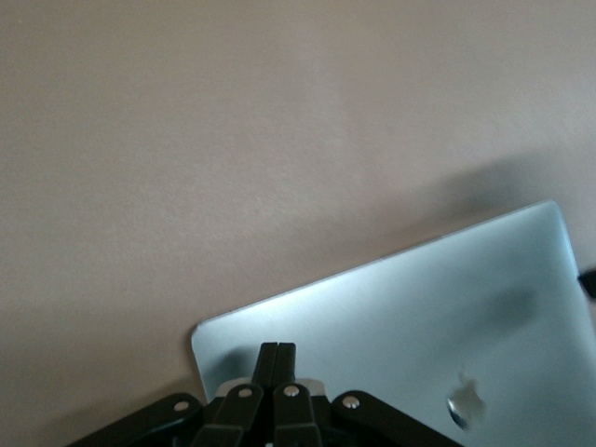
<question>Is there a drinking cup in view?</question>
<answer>No, there is no cup in view.</answer>
<question>Depth estimate for the spot at pixel [473, 151], please. Report lengths in meters. Round it.</question>
<answer>0.28</answer>
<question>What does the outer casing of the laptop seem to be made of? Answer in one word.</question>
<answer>Metal</answer>
<question>Which has the lower depth value, the spot at [418, 316] or the spot at pixel [104, 155]?</question>
<answer>spot at pixel [104, 155]</answer>
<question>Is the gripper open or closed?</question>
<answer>It looks closed.</answer>
<question>Camera-to-spot at pixel [226, 174] range (meters)? Round it.</question>
<answer>0.20</answer>
